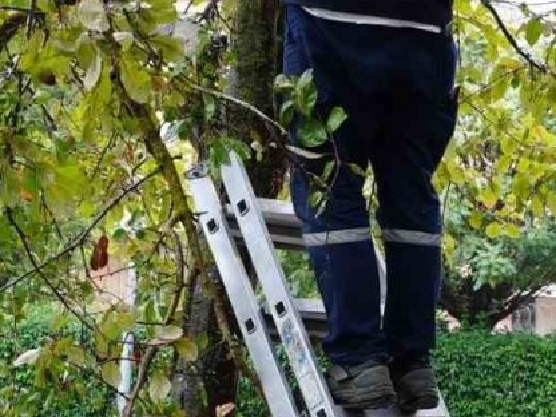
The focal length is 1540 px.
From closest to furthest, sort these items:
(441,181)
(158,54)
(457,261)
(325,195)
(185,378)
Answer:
(158,54)
(325,195)
(185,378)
(441,181)
(457,261)

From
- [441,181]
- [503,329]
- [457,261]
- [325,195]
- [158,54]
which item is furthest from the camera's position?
[503,329]

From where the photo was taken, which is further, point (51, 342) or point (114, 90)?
point (51, 342)

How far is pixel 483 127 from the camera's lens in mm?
8618

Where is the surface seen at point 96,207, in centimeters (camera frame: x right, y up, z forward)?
(-62, 0, 539)

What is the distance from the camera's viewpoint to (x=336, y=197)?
413 centimetres

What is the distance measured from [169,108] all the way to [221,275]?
0.75 m

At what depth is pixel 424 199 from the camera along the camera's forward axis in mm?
4308

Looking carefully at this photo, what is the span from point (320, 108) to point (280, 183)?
2.96 ft

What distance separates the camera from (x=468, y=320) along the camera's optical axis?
2064 cm

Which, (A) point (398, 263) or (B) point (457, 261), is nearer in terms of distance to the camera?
(A) point (398, 263)

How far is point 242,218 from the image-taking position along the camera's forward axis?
13.9 feet

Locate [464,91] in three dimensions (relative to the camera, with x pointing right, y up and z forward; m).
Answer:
(0.92, 0.58, 7.58)

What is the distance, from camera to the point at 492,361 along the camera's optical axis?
17.6m

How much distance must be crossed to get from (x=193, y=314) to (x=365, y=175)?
78cm

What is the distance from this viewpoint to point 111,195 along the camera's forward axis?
4.99 metres

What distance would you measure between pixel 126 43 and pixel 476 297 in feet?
58.9

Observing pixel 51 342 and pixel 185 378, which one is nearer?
pixel 51 342

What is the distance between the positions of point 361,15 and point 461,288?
1658 cm

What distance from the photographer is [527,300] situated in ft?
69.1

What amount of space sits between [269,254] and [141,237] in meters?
0.46

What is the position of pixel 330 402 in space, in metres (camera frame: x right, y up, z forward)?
(0.13, -0.49, 3.90)

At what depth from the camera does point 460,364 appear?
17790 millimetres
